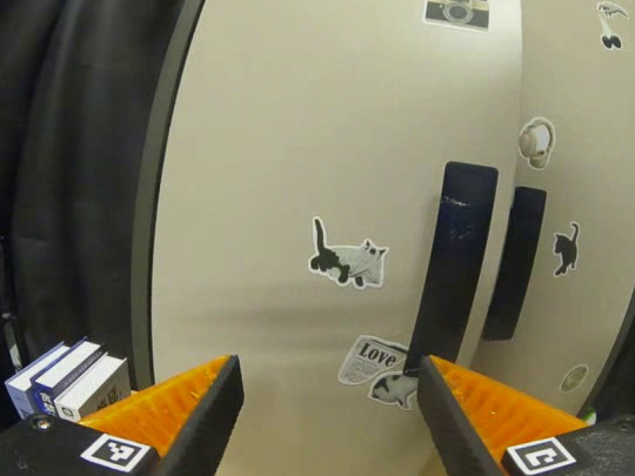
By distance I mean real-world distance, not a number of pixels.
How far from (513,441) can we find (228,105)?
0.884 ft

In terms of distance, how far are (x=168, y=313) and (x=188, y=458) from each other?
21.2 centimetres

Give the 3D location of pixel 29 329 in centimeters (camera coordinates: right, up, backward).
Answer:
(-59.2, -23.4, -58.9)

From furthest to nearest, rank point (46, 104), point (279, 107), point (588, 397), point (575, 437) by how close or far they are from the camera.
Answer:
point (46, 104), point (588, 397), point (279, 107), point (575, 437)

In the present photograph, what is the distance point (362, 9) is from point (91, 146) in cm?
57.0

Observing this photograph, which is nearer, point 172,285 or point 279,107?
point 279,107

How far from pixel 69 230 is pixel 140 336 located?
0.448 metres

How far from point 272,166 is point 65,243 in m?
0.567

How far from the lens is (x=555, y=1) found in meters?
0.244

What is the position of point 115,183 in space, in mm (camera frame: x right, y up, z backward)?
(-362, 100, -599)

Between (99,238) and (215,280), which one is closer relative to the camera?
(215,280)

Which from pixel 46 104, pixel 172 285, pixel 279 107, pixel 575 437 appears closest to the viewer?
pixel 575 437

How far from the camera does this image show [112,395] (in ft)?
1.459

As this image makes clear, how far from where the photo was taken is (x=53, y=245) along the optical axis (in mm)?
579

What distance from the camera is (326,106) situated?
9.37 inches

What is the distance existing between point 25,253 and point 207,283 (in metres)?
0.546

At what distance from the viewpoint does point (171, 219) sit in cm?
26.8

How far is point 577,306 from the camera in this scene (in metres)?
0.298

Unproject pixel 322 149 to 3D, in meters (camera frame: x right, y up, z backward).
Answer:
(0.003, 0.066, -0.243)

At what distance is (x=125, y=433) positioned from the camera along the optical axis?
0.086 m

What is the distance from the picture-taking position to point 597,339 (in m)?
0.307

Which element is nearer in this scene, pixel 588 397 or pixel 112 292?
pixel 588 397

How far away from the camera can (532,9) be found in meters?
0.246
